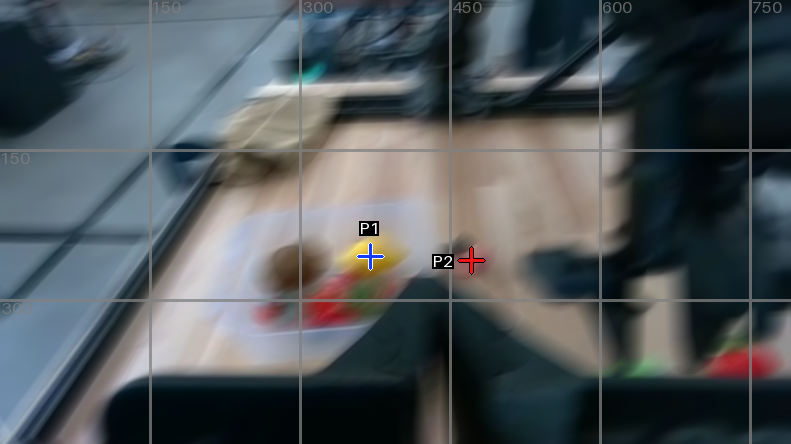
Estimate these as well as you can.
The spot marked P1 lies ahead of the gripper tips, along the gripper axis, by 29 cm.
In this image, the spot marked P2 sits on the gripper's right.
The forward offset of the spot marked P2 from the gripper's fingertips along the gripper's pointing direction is 32 cm.
